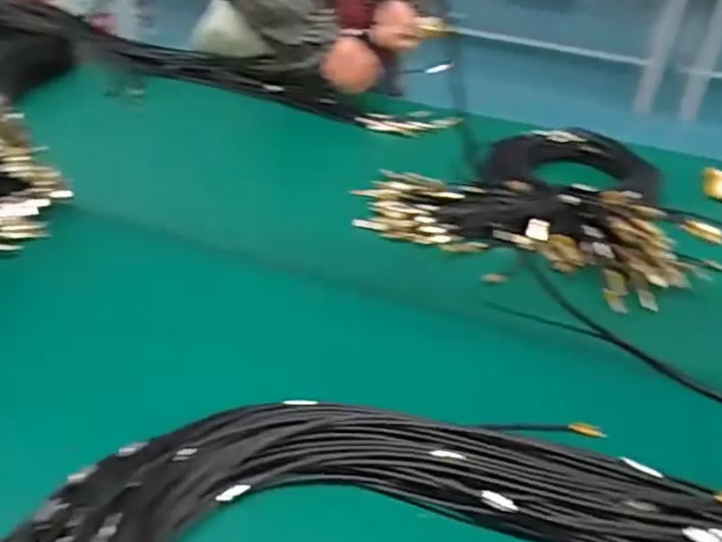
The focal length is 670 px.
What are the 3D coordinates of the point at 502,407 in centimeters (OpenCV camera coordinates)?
(15.1, 14.6, 71.8)

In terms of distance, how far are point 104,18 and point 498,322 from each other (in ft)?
6.720

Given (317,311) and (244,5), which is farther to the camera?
(244,5)

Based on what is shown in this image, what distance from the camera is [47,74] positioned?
1.240 meters

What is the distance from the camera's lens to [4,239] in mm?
697

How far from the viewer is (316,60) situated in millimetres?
1089

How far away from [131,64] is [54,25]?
16.7 cm

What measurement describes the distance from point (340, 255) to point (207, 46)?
710 millimetres

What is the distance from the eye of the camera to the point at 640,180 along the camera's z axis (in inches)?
38.23

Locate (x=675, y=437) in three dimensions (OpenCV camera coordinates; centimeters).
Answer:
(28.9, 15.3, 62.4)

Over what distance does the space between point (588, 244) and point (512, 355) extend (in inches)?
6.45

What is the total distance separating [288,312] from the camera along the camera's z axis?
2.400ft

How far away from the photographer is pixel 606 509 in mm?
465

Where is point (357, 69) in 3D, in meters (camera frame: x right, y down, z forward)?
(-0.006, -0.334, 1.109)

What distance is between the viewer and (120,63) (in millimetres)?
1257

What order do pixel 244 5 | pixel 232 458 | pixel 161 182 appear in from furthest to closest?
pixel 244 5, pixel 161 182, pixel 232 458

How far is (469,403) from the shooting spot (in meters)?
0.731

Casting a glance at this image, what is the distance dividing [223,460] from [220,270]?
29.0cm

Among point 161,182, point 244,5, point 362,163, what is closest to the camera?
point 161,182

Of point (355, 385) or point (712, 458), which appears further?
point (355, 385)

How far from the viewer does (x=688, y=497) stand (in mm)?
469

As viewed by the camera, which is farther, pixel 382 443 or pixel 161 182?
pixel 161 182

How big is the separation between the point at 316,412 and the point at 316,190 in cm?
38.7
